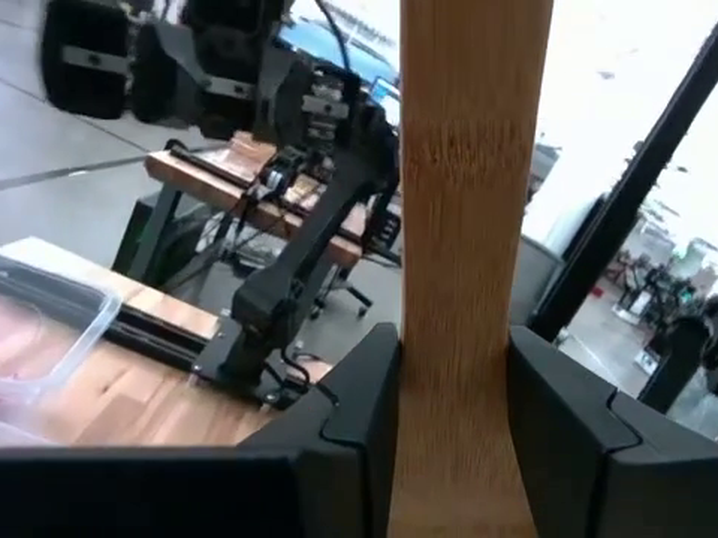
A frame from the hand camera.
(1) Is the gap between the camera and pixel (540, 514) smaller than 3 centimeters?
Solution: No
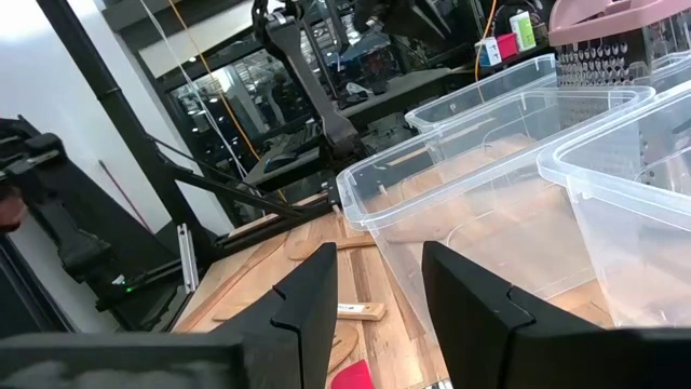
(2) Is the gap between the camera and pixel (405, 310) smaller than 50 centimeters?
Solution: Yes
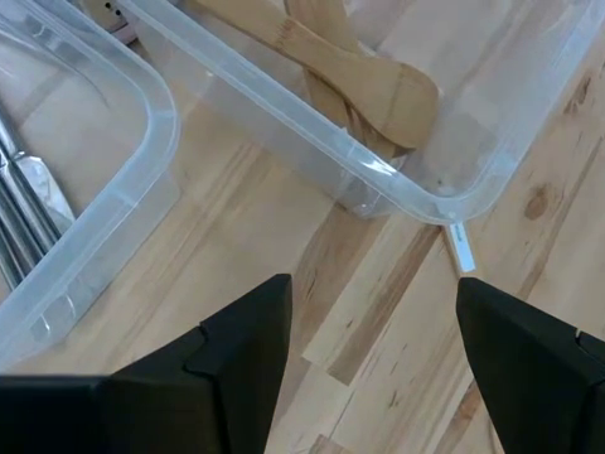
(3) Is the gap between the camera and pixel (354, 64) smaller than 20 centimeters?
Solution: No
